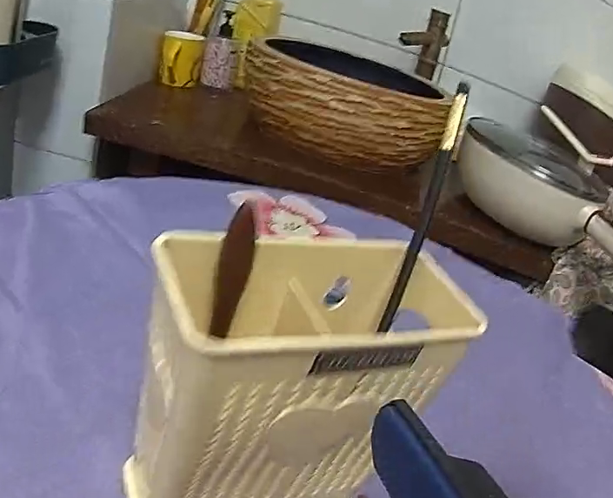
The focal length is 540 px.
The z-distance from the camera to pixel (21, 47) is 24.9 in.
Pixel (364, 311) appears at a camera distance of 11.3 in.
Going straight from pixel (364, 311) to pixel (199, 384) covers 5.1 in.
